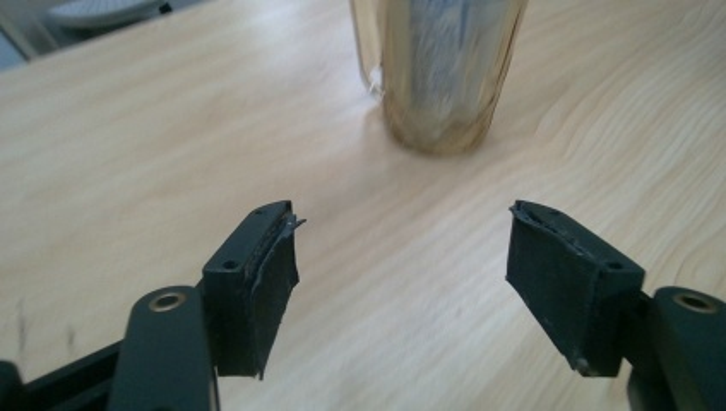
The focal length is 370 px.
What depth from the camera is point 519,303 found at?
182 millimetres

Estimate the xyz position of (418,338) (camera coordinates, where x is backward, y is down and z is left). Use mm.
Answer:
(-174, 62, -26)

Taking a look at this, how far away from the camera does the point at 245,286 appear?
0.233ft

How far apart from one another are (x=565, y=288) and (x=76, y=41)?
1.860 metres

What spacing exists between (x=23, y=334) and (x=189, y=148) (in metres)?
0.138

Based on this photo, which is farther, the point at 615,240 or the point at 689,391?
the point at 615,240

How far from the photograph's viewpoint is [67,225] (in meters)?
0.225

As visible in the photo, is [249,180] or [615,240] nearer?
[615,240]

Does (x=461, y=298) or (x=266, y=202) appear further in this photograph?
(x=266, y=202)

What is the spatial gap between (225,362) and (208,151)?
0.210 meters

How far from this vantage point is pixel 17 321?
0.190m

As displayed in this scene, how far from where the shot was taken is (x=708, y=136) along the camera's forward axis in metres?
0.241

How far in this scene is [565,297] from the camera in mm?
79

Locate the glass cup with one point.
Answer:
[437, 69]

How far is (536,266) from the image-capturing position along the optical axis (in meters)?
0.090

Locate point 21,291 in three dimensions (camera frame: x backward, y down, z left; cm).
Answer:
(-20.0, 4.7, 18.5)

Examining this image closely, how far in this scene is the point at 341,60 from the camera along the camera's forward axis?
1.030 feet
